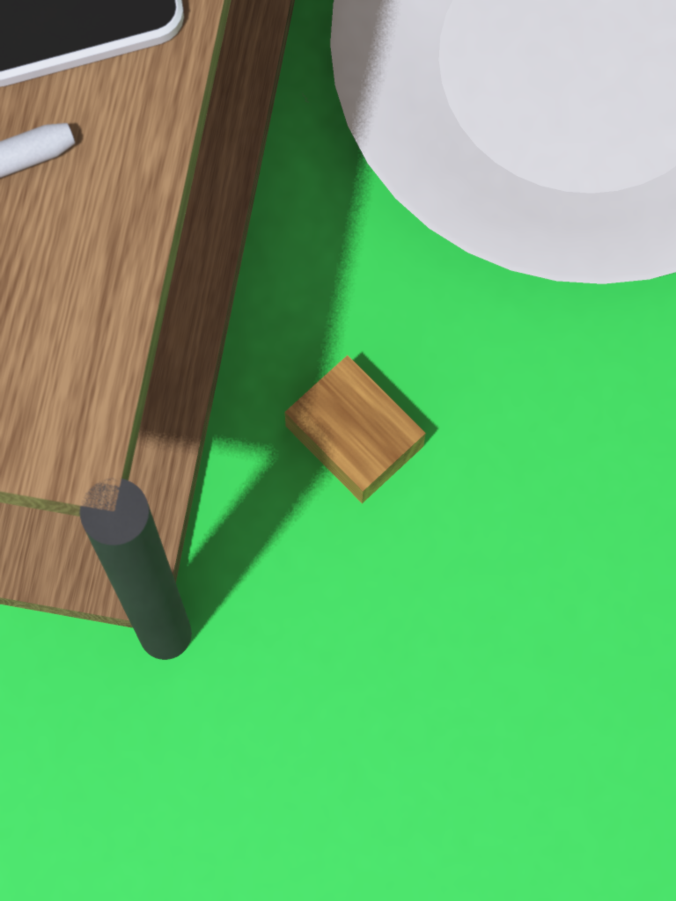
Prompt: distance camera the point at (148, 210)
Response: 0.682 m

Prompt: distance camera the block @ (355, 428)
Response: 0.861 m

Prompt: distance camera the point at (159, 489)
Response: 0.859 m

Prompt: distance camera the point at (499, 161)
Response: 0.911 m

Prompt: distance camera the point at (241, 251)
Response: 0.895 m

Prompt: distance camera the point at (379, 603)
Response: 0.863 m

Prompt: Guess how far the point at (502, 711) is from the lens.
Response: 0.851 m

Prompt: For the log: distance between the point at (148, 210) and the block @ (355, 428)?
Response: 0.204 m

